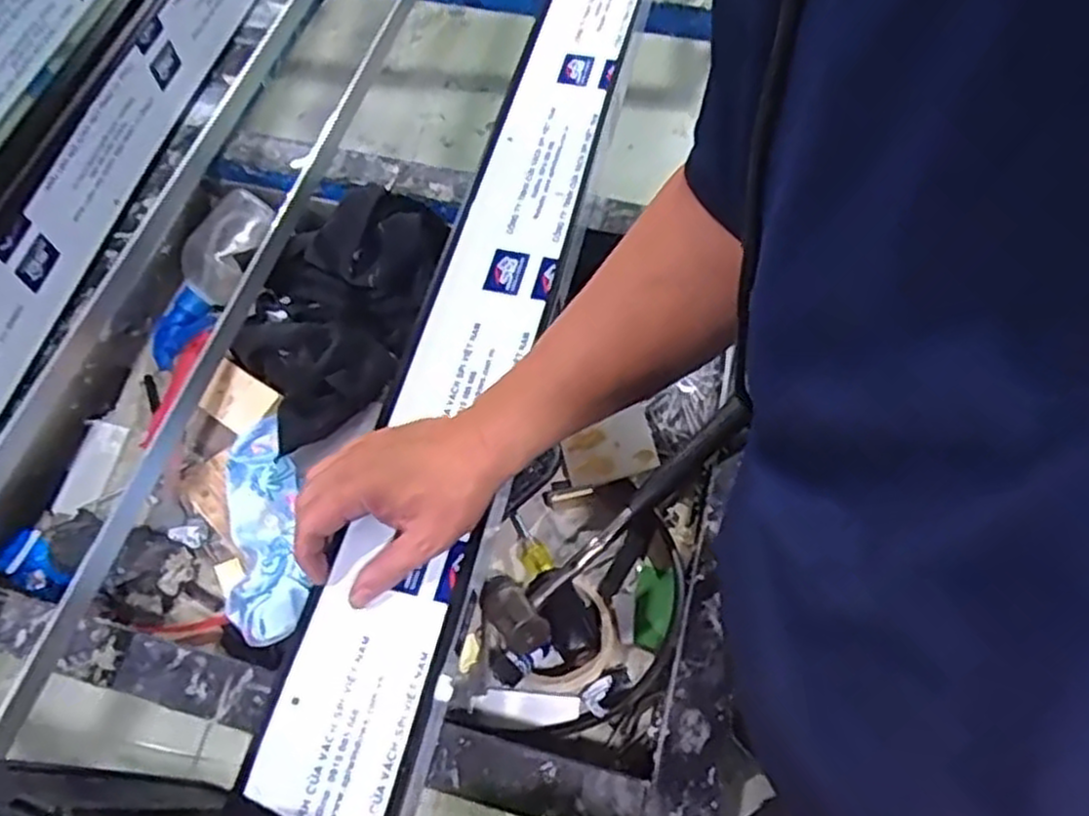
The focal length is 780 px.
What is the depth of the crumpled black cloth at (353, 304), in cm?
72.5
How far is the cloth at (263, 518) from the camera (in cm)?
65.8
